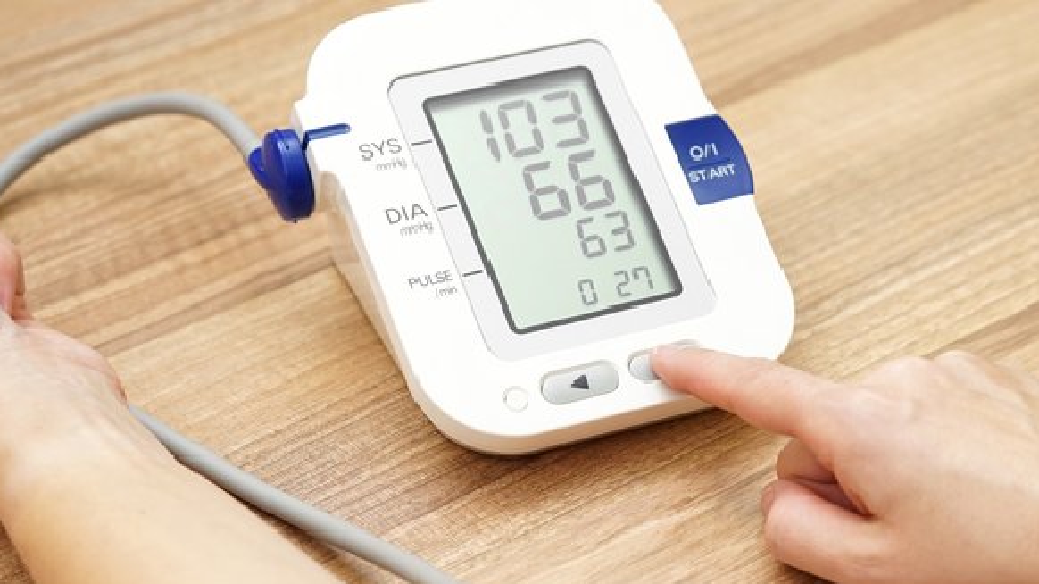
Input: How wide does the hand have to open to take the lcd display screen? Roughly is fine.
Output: roughly 2 inches
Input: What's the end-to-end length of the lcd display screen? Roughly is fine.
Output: roughly 3 inches
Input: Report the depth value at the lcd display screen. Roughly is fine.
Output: roughly 33 inches
